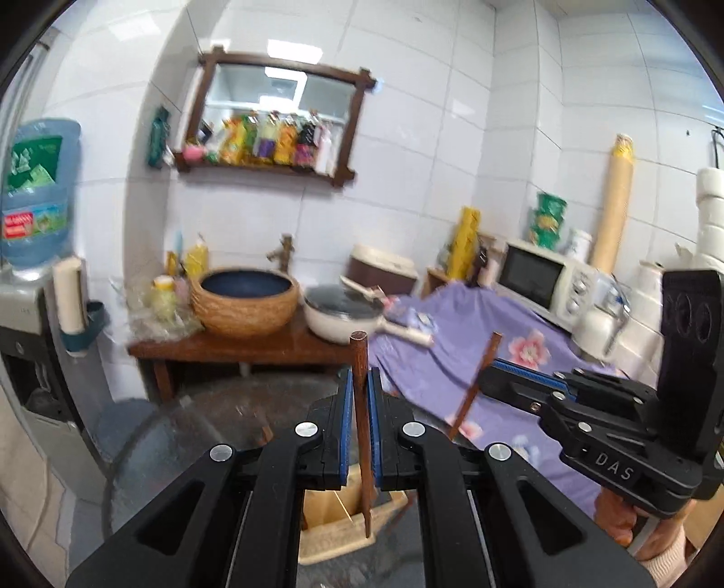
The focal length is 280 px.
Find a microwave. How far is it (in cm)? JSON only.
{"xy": [559, 286], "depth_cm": 82.2}
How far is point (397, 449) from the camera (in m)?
0.070
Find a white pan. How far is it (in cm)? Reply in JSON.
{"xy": [335, 311], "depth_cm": 87.6}
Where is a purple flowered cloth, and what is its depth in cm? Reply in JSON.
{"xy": [433, 378], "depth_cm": 89.0}
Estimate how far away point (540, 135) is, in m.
0.949
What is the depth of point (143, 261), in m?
0.740
